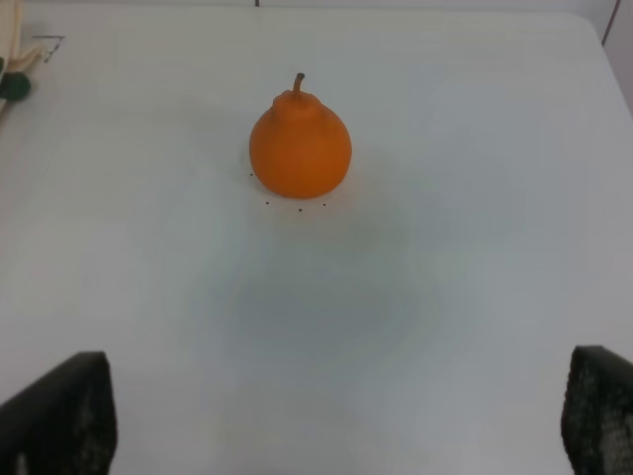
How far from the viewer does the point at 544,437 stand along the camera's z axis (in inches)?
14.62

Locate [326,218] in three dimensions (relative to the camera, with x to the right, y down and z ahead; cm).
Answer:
(0.7, -1.7, 49.4)

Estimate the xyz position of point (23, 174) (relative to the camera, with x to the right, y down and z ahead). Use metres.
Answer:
(-0.253, -0.055, 0.520)

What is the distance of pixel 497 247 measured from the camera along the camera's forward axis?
1.555 ft

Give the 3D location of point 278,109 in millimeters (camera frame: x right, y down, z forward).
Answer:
(-31, -101, 471)

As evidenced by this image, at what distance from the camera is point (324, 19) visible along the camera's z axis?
703 mm

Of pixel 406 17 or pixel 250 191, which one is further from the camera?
pixel 406 17

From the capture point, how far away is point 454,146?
1.824ft

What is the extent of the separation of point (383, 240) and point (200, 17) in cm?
38.8

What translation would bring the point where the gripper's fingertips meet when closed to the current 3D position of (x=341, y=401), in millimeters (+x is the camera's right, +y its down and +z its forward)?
(12, 74, 265)

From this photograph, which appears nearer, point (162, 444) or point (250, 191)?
point (162, 444)

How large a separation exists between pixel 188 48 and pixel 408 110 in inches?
9.87

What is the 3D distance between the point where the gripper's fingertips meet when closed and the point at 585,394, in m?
0.051

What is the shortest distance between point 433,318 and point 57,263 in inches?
11.10

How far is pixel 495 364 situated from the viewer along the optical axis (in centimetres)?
40.5

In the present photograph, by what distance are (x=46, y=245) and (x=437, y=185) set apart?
32.0cm

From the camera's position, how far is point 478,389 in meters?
0.392

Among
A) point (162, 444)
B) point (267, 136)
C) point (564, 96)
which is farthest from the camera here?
point (564, 96)

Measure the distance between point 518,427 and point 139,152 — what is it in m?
0.381

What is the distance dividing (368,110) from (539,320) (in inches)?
10.50

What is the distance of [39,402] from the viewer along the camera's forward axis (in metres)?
0.098

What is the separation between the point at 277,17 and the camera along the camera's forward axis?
704 millimetres

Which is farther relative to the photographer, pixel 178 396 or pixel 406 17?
pixel 406 17

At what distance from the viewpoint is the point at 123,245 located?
1.543ft

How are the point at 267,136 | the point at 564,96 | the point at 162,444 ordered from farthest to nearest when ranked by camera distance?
1. the point at 564,96
2. the point at 267,136
3. the point at 162,444

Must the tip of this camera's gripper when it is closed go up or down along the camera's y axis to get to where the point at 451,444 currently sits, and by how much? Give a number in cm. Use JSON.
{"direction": "down", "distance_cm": 9.5}

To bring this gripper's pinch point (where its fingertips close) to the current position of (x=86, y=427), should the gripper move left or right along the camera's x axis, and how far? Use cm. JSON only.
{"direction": "left", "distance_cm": 4.6}
